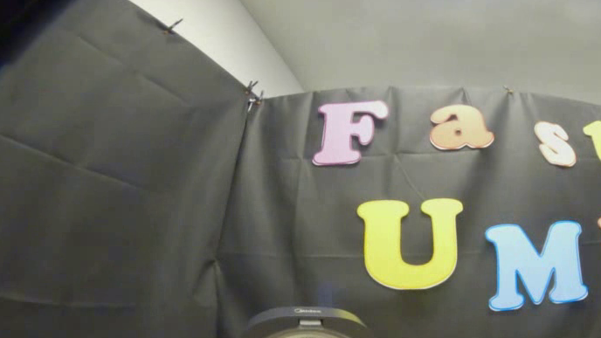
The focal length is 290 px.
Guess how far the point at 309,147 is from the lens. roughly 1.115 m
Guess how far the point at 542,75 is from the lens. roughly 1.712 m
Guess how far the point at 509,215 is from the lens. roughly 0.681 m
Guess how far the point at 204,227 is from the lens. roughly 0.933 m
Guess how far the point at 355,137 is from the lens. roughly 1.088 m
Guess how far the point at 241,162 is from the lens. roughly 1.168 m
